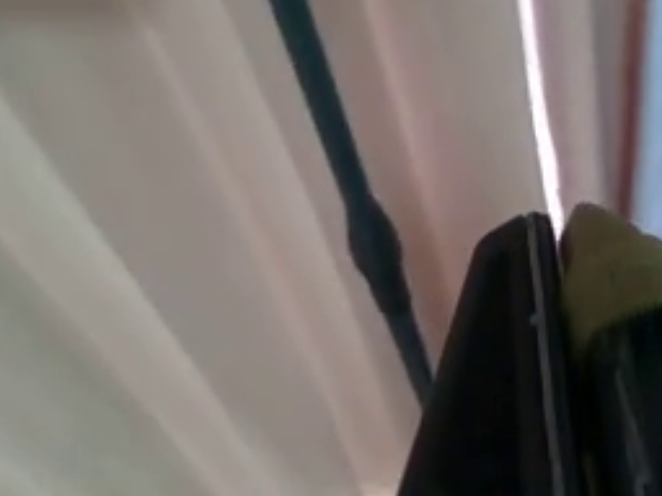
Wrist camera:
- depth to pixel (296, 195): 75.6 centimeters
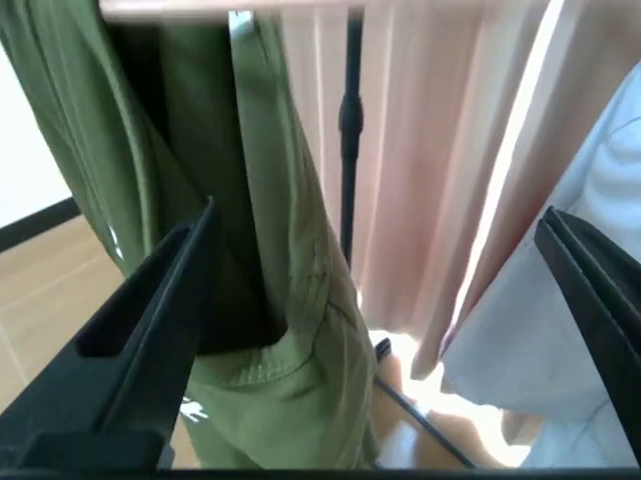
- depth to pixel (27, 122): 148.8 centimeters
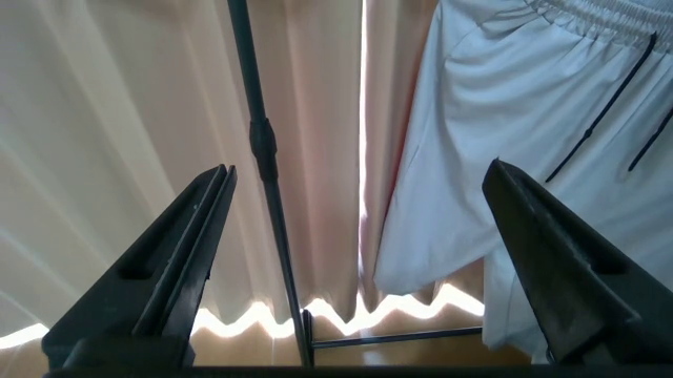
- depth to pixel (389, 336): 107.2 centimeters
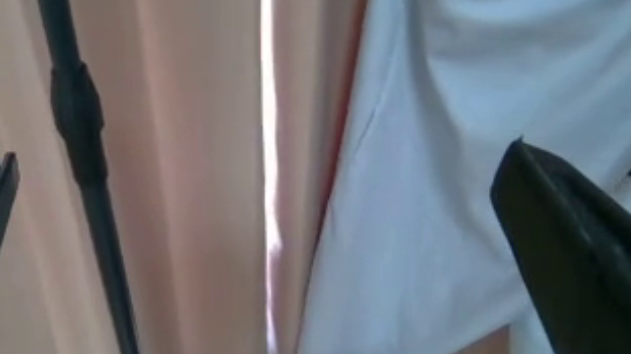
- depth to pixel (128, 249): 82.1 centimeters
